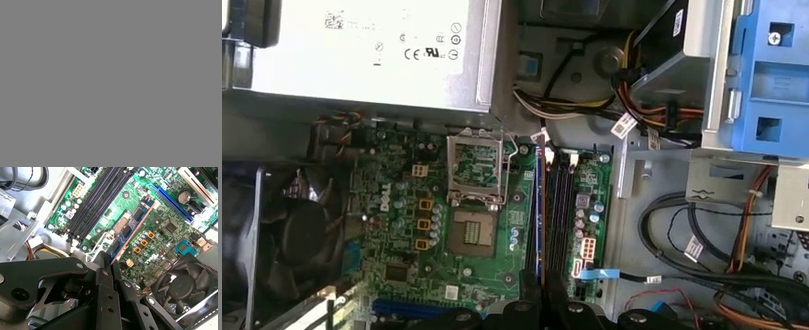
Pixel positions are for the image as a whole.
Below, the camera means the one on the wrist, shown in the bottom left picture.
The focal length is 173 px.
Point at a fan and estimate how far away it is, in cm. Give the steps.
Pixel: (186, 289)
Edges: (171, 268), (213, 315)
Span in pixels = √((213 − 171)² + (315 − 268)²) = 63 px
Actual span ≈ 10.0 cm
Distance from the camera = focal length × actual span / span in pixels = 173 × 10.0 / 63 = 27.5 cm
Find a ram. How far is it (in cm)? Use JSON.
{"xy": [131, 228], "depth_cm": 14.8}
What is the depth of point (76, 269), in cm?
10.5
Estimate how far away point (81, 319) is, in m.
0.077
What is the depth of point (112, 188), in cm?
27.3
